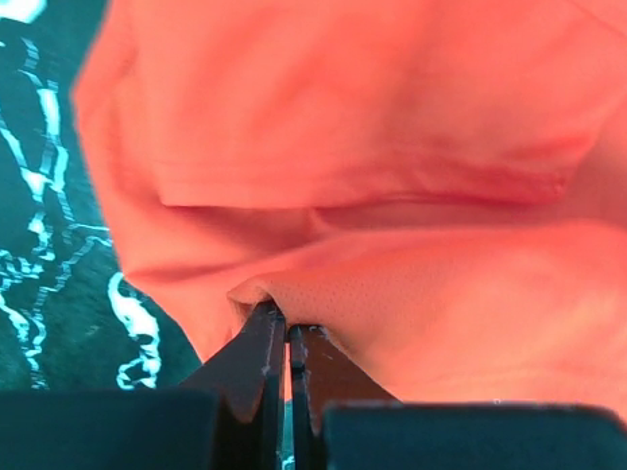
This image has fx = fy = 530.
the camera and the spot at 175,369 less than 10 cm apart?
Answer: no
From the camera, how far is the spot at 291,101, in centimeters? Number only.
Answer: 17.9
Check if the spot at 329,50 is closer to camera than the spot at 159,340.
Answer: yes
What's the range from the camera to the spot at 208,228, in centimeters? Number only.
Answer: 19.1
